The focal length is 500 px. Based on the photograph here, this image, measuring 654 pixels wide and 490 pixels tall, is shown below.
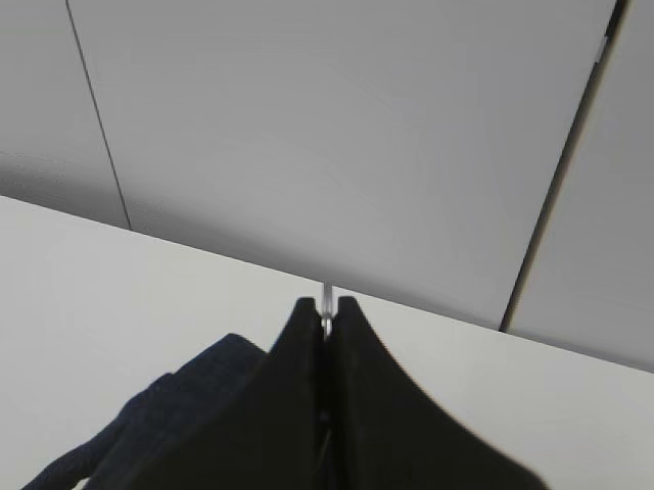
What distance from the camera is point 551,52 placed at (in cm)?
31.7

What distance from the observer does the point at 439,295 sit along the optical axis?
0.482 meters

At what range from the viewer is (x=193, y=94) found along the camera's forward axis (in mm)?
446

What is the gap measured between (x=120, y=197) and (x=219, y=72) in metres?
0.239

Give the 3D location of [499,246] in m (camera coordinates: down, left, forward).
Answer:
(0.017, -0.142, 0.422)

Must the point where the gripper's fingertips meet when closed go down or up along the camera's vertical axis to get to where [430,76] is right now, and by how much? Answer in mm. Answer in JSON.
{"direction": "up", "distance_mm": 132}

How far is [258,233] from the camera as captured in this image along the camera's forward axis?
1.729 feet

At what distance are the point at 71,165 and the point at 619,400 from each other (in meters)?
0.587

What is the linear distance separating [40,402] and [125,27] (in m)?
0.311

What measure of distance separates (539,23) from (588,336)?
0.894 feet

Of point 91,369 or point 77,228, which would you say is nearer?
point 91,369

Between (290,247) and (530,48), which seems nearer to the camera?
(530,48)

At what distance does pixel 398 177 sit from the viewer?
417 millimetres

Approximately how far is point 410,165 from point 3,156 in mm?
507

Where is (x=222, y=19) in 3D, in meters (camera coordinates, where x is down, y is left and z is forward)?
(-0.161, 0.083, 0.392)

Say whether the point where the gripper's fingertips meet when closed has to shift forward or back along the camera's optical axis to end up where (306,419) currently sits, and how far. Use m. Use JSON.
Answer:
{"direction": "back", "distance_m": 0.049}

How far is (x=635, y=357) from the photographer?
1.422ft

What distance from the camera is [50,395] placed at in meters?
0.390

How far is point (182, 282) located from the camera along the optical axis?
48.4 cm

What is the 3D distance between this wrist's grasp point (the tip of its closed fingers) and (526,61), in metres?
0.275

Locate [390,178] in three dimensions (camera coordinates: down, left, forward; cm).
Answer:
(-4.1, -5.2, 42.0)

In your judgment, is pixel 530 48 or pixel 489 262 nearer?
pixel 530 48

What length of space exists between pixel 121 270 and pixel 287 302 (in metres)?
0.173

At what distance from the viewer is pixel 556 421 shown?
0.366m

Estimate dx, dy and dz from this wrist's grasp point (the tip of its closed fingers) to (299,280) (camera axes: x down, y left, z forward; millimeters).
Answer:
(27, 27, 364)
